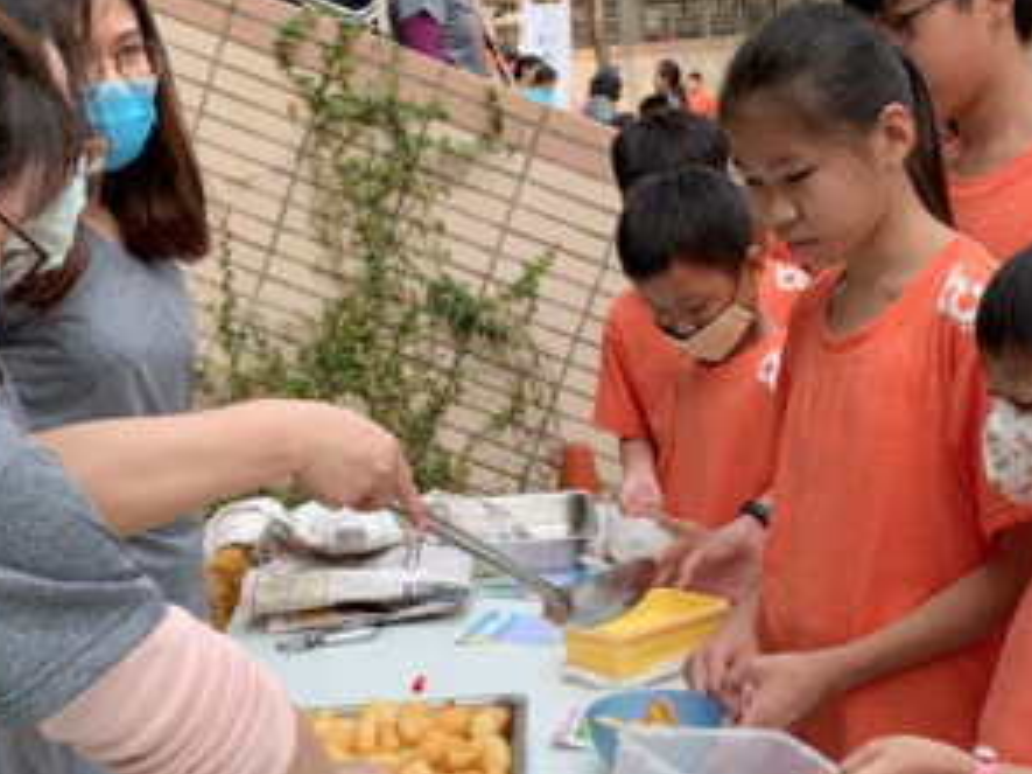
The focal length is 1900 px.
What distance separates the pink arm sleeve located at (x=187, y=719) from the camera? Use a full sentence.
The scene depth at the pink arm sleeve located at (x=187, y=719) is 4.0 feet.

